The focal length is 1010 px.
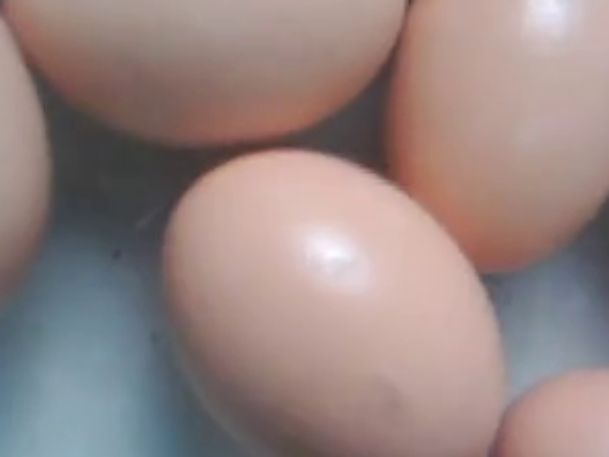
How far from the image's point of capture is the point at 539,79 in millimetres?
148

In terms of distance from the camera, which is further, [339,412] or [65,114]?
[65,114]

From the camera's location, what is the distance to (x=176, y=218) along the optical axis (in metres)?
0.142

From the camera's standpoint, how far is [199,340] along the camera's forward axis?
0.135m

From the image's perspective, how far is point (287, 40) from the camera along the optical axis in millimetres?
141

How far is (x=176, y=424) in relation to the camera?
175mm

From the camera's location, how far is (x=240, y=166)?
0.142 meters

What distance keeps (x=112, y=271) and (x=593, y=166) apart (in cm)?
8.0

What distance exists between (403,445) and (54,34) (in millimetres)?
71

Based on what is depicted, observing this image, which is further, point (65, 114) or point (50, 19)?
point (65, 114)

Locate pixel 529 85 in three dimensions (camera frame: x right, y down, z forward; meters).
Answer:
(0.033, -0.021, 0.148)

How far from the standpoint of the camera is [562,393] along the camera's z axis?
0.162 meters

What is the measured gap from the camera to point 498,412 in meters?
0.143

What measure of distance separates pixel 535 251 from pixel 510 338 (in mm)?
39

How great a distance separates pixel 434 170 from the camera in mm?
155

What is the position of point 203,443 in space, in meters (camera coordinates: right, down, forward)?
(-0.017, 0.037, 0.176)

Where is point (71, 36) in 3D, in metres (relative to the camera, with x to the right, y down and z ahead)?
(-0.030, -0.025, 0.137)

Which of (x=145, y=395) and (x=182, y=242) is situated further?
(x=145, y=395)

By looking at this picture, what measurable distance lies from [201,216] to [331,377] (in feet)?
0.090
